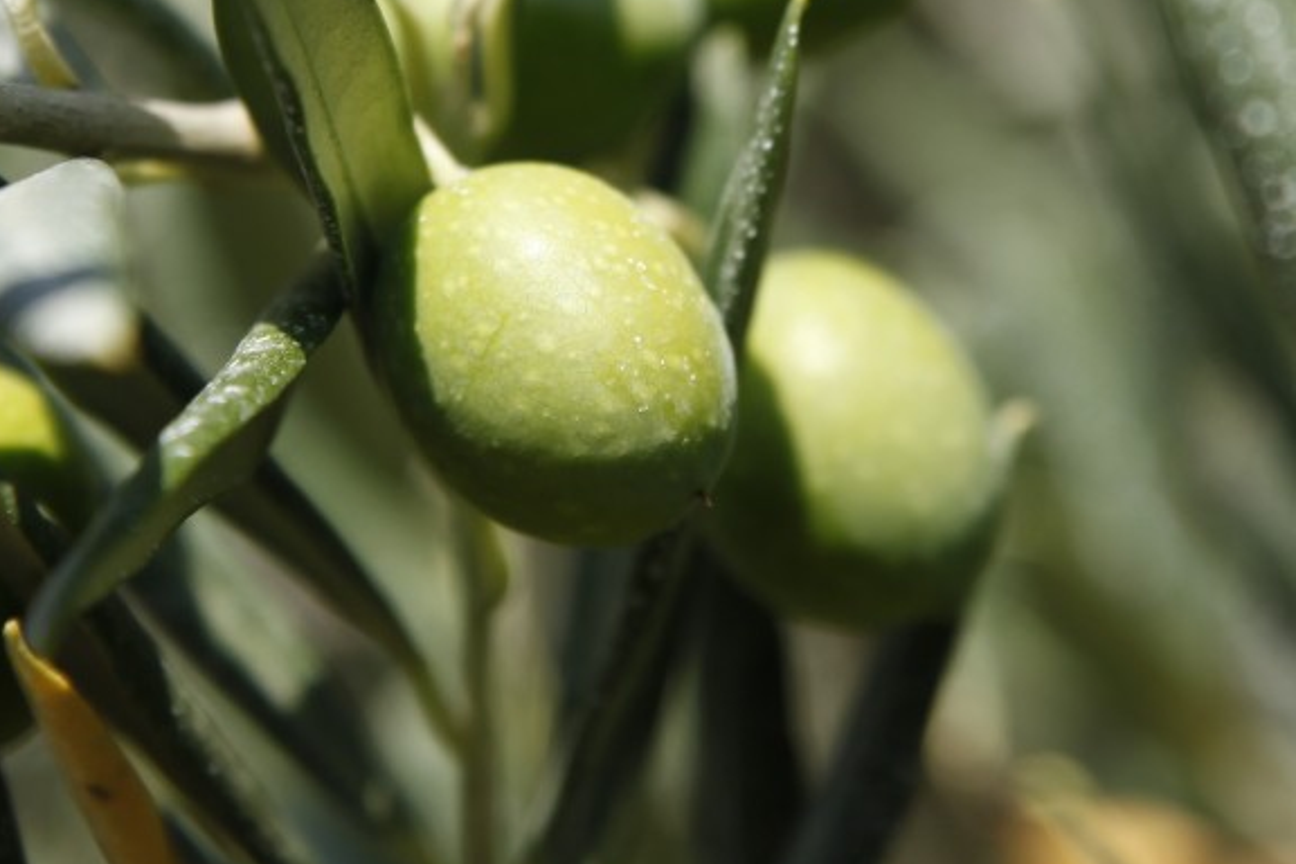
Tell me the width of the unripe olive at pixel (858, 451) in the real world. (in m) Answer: 0.014
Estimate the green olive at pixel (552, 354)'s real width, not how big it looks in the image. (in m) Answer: 0.019
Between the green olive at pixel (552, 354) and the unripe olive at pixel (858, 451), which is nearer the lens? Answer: green olive
